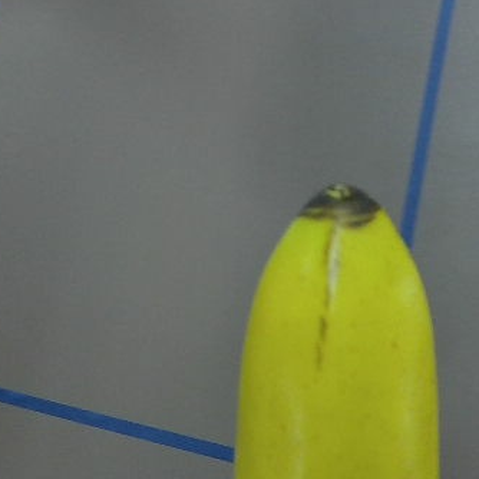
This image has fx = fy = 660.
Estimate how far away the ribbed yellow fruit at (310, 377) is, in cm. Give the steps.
Actual size ~ 3.7 cm
Edge pixels: (241, 377), (435, 377)
Size in pixels = 435 - 241 = 194 px
Depth = focal length * actual size / size in pixels = 660 * 3.7 / 194 = 12.6 cm
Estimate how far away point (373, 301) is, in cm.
12.1
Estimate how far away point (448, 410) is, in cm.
45.3
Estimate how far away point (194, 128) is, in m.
0.551
